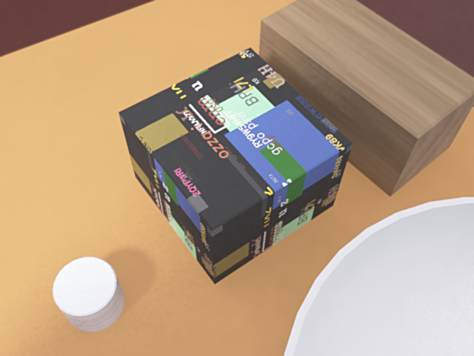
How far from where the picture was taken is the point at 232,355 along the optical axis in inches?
9.15

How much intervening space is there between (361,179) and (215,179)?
0.103 m

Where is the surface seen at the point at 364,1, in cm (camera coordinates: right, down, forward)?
(43.4, -60.0, 176.6)

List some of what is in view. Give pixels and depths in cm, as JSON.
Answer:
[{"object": "box", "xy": [235, 159], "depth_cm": 22.5}]

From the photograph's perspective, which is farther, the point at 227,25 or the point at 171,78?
the point at 227,25

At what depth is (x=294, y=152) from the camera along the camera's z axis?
22.8 cm

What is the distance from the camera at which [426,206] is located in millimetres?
218

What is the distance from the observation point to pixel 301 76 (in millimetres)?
283

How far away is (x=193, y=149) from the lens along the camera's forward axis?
0.228 metres

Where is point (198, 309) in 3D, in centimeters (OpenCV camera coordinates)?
(-1.8, 6.2, 24.4)

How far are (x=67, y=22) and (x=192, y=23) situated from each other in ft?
4.850

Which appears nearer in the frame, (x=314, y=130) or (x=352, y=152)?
(x=314, y=130)

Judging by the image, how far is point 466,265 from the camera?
0.234 m

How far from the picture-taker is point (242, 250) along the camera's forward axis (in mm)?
241

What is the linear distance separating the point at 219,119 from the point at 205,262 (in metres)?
0.067

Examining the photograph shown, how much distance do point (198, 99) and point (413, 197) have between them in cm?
12.8

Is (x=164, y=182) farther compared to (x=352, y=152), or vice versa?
(x=352, y=152)

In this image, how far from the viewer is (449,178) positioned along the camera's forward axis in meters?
0.288
